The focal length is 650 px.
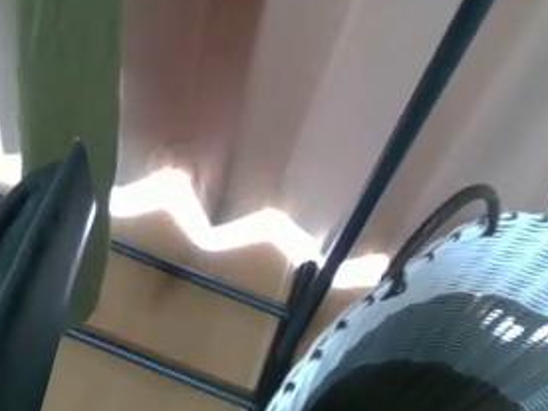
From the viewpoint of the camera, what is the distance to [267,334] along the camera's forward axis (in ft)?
3.246

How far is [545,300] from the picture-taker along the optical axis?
2.418ft

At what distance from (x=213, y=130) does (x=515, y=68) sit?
45.0 cm

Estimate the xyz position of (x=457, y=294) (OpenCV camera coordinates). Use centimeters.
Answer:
(20.9, 10.2, 73.5)

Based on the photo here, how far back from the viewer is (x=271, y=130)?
0.991 metres

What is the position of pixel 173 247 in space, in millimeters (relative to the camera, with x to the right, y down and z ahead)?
(-160, 67, 1046)

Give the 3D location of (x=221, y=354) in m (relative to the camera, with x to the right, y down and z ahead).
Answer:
(-0.076, 0.217, 0.945)

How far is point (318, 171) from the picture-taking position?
3.442ft

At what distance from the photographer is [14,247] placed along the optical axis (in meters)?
0.141

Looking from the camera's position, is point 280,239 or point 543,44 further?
point 280,239

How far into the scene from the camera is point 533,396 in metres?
0.834

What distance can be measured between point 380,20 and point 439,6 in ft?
0.245

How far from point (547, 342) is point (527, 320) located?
0.044 meters

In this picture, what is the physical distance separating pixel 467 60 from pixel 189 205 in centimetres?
51.2

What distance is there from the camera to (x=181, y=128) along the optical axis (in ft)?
3.423

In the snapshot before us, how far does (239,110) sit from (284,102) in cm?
7.2

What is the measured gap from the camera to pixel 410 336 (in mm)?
809

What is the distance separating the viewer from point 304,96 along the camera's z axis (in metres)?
0.922

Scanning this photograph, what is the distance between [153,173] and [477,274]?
0.597m
